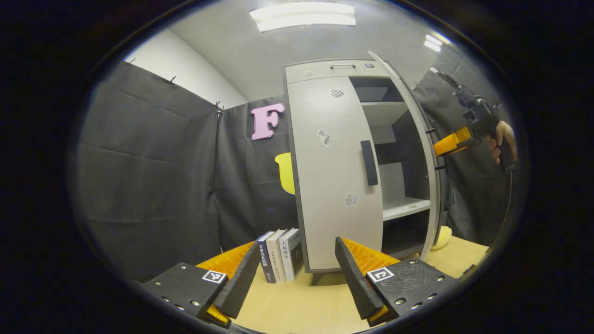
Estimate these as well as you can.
Query: Estimate how far the spot at pixel x=268, y=263 lies from the shoe cabinet at x=343, y=73 in the physical scene.
Result: Approximately 957 mm.
Query: Estimate how far the spot at pixel x=306, y=241 lies from the spot at pixel x=263, y=161 in the physical scene.
Result: Approximately 770 mm.
Query: Estimate how far the spot at pixel x=327, y=261 lies from the spot at pixel x=264, y=102 in the physical scene.
Result: Approximately 1371 mm.
Query: Estimate how far the spot at pixel x=335, y=66 lies from the spot at pixel x=256, y=210 in the physical scene.
Result: Approximately 1109 mm.
Query: How far is the shoe cabinet at x=343, y=73 from me, looking through this camera?
Result: That's 482 mm.
Query: Tell me how much more distant the spot at pixel x=335, y=66 is than the spot at pixel x=327, y=261.
Result: Around 85 mm, I think.
Query: How far is the spot at pixel x=256, y=210 from me, looking through this camera?
Result: I'd estimate 1011 mm.
Query: Estimate depth: the spot at pixel x=268, y=263.
Result: Somewhere near 497 mm.
